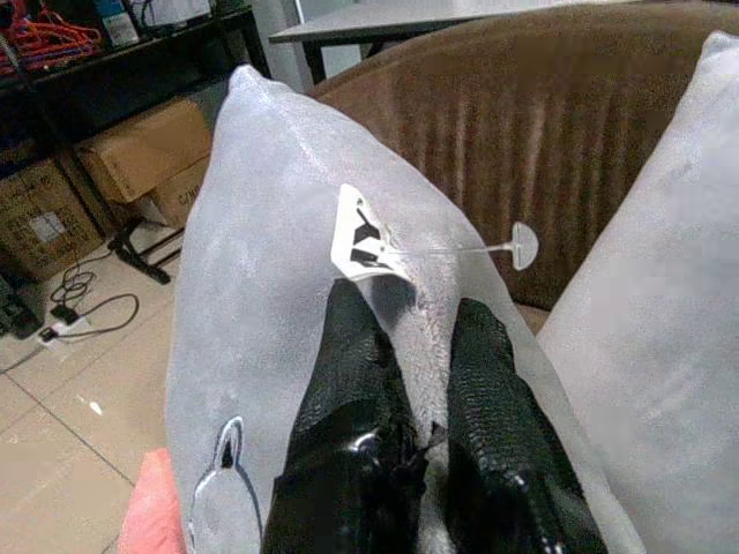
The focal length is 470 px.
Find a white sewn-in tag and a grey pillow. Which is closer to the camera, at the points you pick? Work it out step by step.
White sewn-in tag: at (360, 247), depth ≈ 7.7 cm
Grey pillow: at (258, 276), depth ≈ 13.7 cm
Comparison: 7.7 < 13.7
Closer: white sewn-in tag
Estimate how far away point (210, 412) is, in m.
0.152
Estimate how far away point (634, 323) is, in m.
0.370
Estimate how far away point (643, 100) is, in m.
0.547
